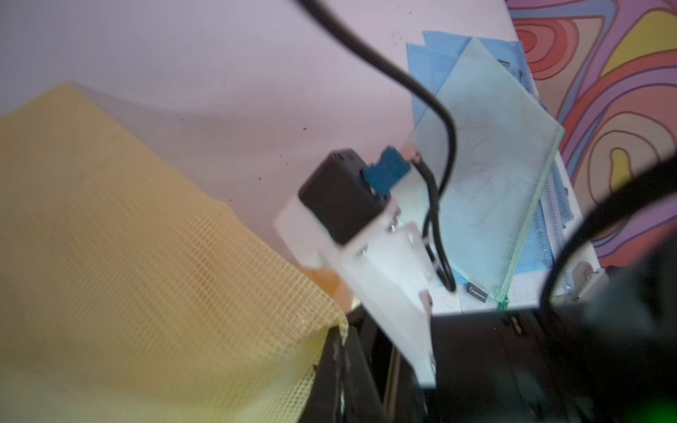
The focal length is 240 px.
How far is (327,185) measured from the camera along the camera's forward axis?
0.095 m

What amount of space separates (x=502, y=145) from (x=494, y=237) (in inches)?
5.93

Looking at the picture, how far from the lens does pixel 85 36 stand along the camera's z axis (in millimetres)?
224

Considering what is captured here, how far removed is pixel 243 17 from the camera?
0.282m

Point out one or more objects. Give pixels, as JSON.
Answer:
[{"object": "bag", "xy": [127, 238]}]

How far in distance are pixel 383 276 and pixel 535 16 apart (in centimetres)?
71.6

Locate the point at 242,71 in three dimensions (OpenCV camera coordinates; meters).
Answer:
(-0.111, -0.147, 0.271)

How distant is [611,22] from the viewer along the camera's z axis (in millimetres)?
422

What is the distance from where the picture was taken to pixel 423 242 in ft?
0.355

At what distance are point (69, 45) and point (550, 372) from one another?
406mm

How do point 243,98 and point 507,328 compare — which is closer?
point 507,328

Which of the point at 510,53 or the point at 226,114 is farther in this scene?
the point at 510,53

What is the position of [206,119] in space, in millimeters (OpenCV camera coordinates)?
(-140, -87, 249)

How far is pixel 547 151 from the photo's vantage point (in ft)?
1.412

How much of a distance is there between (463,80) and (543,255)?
300 millimetres

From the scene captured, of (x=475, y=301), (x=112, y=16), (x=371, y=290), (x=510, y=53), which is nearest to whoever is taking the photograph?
(x=371, y=290)

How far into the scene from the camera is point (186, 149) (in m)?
0.238

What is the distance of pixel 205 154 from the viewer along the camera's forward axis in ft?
0.797
